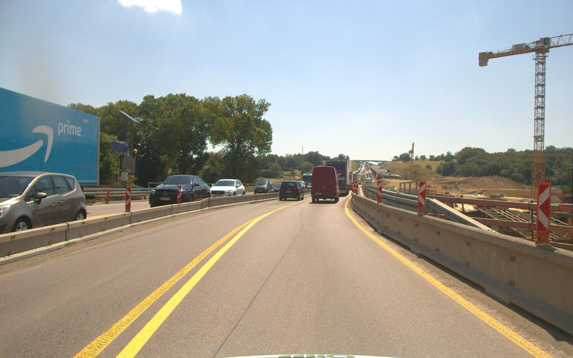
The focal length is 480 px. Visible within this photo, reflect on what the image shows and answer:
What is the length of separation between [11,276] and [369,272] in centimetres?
562

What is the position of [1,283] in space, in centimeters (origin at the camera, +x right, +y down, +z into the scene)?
(-417, 147, 694)

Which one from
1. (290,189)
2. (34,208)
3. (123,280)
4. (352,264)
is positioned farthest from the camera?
(290,189)

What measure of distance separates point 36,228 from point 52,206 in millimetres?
2268

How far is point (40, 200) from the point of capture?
11.3 metres

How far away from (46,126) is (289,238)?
1021cm

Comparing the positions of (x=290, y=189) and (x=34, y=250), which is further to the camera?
(x=290, y=189)

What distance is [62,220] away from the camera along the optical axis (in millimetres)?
12053

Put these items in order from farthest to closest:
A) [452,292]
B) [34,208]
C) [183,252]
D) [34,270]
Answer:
[34,208] > [183,252] > [34,270] > [452,292]

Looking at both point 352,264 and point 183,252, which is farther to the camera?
point 183,252

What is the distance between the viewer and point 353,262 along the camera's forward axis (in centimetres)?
903

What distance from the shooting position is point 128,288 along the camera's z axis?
6.59 m

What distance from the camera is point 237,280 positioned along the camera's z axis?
729cm

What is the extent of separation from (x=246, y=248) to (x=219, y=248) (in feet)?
2.01

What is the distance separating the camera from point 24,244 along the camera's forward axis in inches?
348

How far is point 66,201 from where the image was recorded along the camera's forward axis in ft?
39.8

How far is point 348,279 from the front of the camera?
7.36 m

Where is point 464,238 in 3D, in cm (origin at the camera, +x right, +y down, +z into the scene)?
(286, 98, 795)

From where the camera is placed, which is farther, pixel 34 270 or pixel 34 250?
pixel 34 250

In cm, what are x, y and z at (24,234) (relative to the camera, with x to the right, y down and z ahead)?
(-484, 102, 876)

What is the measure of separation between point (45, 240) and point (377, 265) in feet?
21.4

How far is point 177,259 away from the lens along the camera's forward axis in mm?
8999

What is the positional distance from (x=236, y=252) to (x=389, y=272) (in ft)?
11.0
